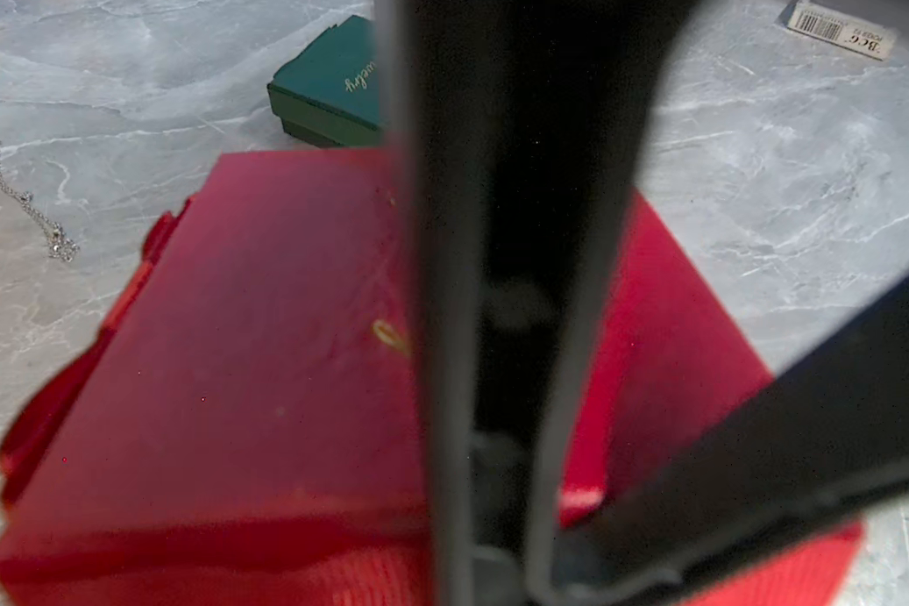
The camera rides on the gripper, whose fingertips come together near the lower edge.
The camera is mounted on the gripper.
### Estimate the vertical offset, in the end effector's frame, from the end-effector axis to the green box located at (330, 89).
1.5 centimeters up.

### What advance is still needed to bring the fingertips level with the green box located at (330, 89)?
About 27.5 centimeters.

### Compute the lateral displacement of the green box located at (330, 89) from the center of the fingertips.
5.6 centimeters to the left.

